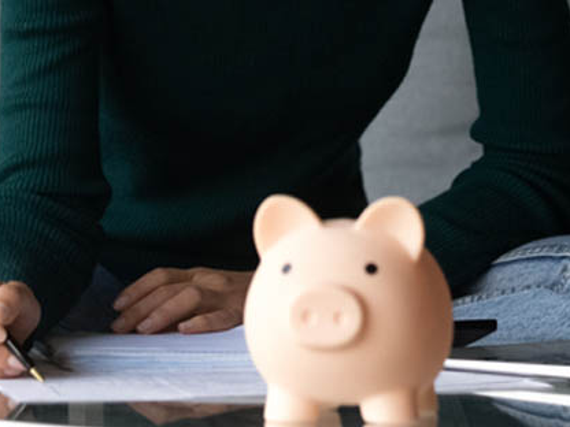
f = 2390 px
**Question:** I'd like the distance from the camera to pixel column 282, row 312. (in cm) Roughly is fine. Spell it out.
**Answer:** one hundred forty-three centimetres

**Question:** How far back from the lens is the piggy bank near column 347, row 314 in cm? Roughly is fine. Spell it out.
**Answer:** one hundred forty-two centimetres

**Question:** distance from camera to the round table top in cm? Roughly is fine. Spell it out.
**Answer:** one hundred fifty-two centimetres

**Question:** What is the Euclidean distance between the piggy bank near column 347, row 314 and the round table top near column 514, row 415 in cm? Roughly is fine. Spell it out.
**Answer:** sixteen centimetres

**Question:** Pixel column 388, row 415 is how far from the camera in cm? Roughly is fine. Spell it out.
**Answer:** one hundred forty-five centimetres

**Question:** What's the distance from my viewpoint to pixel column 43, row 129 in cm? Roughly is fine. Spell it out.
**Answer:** two hundred twelve centimetres

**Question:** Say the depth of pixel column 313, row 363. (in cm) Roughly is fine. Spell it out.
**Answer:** one hundred forty-four centimetres

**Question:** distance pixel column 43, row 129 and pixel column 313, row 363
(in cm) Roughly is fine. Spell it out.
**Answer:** seventy-five centimetres

